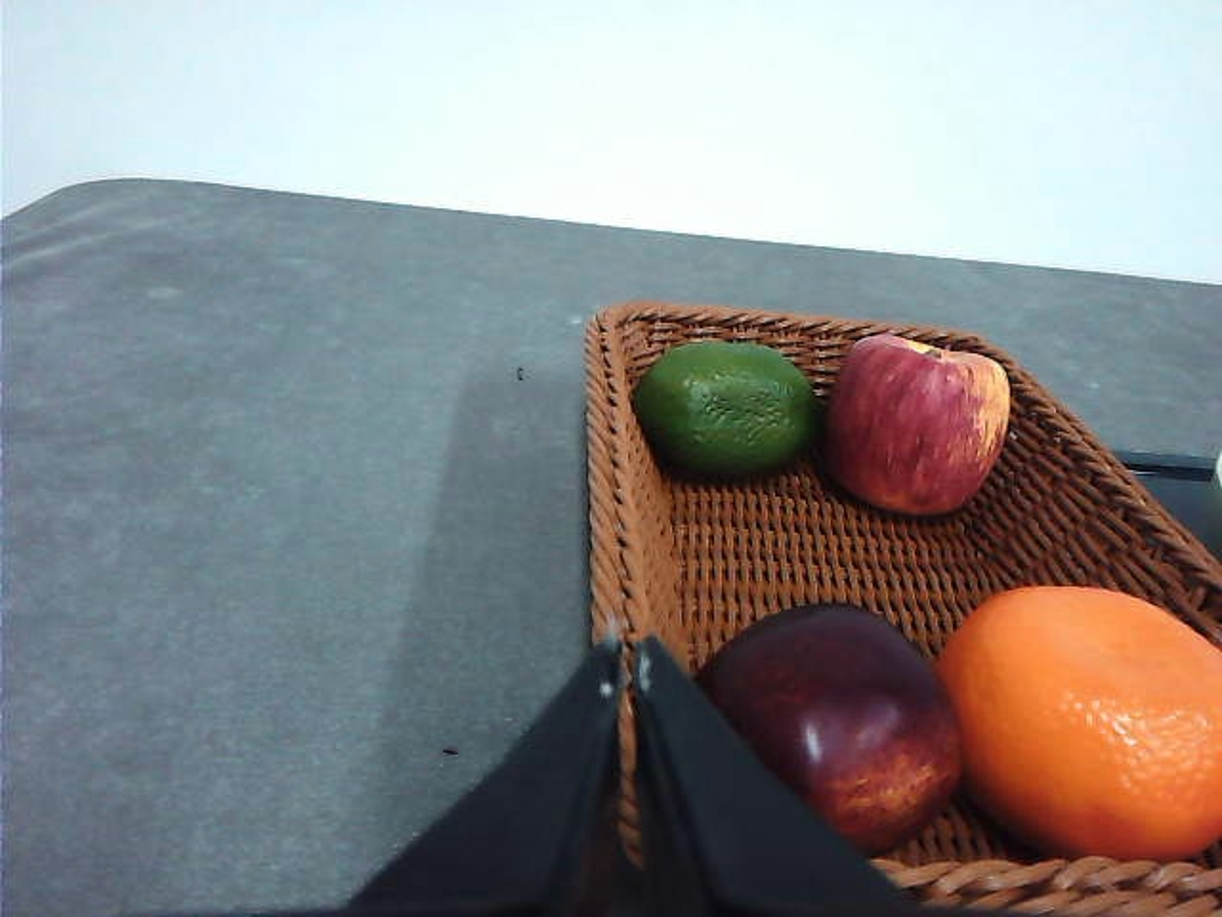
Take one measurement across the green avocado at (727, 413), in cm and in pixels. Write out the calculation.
True span ≈ 5.8 cm
Opposite edges: (727, 342), (727, 480)
Span in pixels = 480 − 342 = 138 px
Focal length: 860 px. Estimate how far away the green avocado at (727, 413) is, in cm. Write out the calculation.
Distance = focal length × true span / span in pixels = 860 × 5.8 / 138 = 36.1 cm
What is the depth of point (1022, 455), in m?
0.36
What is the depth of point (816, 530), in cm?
35.7
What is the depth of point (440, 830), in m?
0.08
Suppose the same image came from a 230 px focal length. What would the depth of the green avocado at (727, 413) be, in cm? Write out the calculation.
Distance = focal length × true span / span in pixels = 230 × 5.8 / 138 = 9.7 cm
